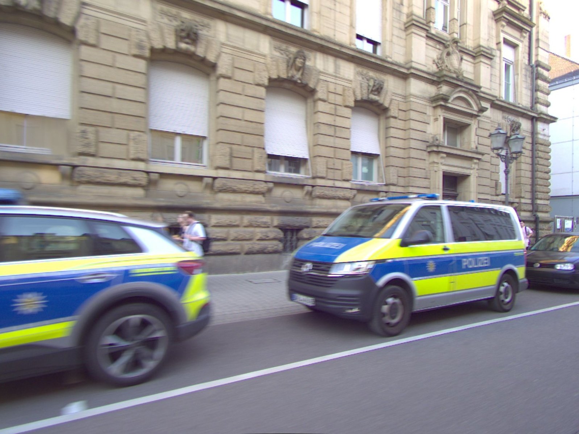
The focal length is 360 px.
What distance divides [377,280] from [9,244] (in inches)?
157

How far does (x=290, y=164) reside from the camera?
1249 cm

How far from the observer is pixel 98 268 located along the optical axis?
3204mm

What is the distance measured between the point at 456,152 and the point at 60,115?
1446 centimetres

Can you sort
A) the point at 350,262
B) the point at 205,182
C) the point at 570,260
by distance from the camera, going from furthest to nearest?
the point at 205,182 > the point at 570,260 > the point at 350,262

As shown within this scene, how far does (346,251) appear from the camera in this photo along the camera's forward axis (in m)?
4.89

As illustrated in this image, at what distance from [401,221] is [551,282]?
6014 mm

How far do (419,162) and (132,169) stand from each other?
10.9 m

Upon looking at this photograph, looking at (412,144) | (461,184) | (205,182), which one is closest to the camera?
(205,182)

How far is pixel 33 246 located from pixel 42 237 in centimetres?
17

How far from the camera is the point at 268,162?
11892mm

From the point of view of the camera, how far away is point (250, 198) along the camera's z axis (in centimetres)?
1084

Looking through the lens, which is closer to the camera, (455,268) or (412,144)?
(455,268)

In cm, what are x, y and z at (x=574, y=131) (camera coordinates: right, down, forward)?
(2013, -581, 2540)

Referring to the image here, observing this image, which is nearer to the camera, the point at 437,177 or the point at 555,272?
the point at 555,272

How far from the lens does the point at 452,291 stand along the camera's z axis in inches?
228

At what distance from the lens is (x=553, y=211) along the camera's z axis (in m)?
26.6

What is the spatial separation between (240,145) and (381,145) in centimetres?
619

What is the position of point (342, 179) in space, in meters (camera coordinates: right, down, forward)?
(1.90, -1.31, 12.84)

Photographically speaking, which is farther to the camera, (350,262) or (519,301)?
(519,301)

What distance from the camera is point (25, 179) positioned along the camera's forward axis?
26.7ft

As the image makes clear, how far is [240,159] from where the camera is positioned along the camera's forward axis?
10704 mm

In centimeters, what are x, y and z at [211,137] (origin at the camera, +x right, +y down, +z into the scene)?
(-231, -226, 1052)
